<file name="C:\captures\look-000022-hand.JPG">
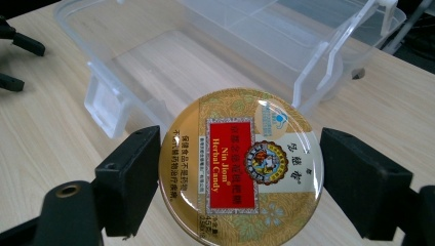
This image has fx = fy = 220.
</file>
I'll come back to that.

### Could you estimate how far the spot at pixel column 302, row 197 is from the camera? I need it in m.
0.082

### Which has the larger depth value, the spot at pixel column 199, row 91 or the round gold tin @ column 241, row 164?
spot at pixel column 199, row 91

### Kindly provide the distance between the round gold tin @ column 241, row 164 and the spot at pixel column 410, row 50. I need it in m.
2.006

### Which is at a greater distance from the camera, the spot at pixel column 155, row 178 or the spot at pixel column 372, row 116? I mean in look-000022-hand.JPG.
spot at pixel column 372, row 116

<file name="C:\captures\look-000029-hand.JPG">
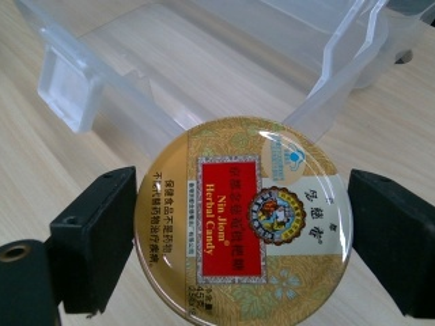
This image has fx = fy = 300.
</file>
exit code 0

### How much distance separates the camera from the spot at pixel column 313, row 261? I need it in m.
0.082

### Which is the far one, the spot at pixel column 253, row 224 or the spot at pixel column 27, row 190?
spot at pixel column 27, row 190

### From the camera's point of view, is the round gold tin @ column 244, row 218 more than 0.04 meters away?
yes

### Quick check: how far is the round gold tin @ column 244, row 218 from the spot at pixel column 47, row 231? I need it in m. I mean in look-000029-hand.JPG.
0.215

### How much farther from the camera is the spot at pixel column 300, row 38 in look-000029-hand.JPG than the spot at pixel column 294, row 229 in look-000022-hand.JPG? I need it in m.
0.267

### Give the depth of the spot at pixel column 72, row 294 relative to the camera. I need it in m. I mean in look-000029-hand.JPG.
0.067

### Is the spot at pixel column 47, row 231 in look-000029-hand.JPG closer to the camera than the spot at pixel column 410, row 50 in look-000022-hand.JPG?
yes

